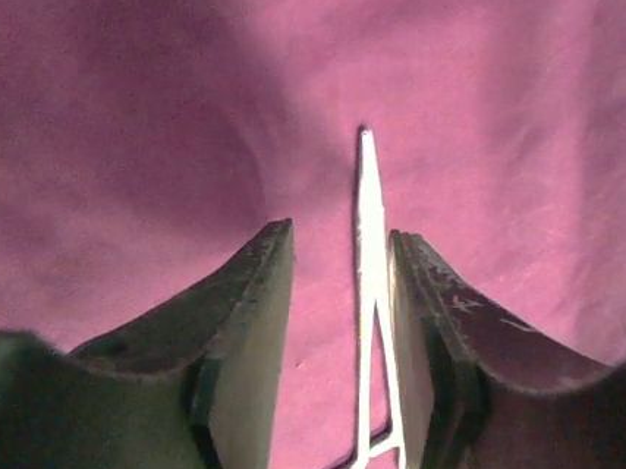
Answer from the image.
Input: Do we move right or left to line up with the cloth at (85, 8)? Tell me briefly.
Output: Easy: left.
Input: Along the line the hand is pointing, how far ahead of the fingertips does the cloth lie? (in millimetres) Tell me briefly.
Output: About 11 millimeters along the axis.
